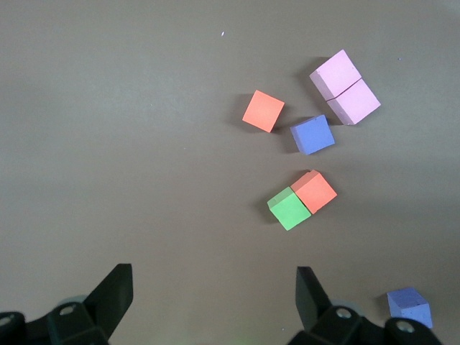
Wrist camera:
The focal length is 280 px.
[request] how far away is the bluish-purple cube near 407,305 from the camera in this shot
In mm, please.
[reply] 595 mm
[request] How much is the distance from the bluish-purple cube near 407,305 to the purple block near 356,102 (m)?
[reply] 0.447 m
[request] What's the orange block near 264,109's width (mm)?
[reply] 57 mm
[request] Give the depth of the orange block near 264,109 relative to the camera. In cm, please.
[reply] 53.0 cm
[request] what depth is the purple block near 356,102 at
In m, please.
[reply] 0.521 m
